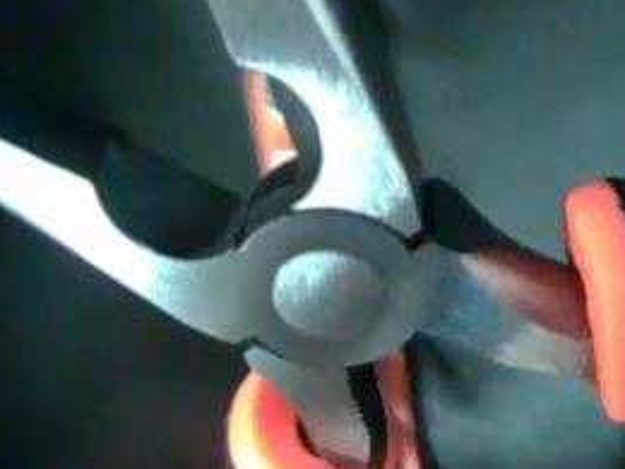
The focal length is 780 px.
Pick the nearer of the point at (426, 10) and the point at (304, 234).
The point at (304, 234).
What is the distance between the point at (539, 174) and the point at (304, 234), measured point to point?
7.5 centimetres or so.
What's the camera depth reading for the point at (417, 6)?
12.3 centimetres, roughly.
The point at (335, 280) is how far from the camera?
The point at (335, 280) sits about 6.8 centimetres away.
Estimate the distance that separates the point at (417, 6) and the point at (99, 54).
Looks like 5.4 centimetres.
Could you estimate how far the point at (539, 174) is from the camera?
The point at (539, 174) sits about 13.0 centimetres away.
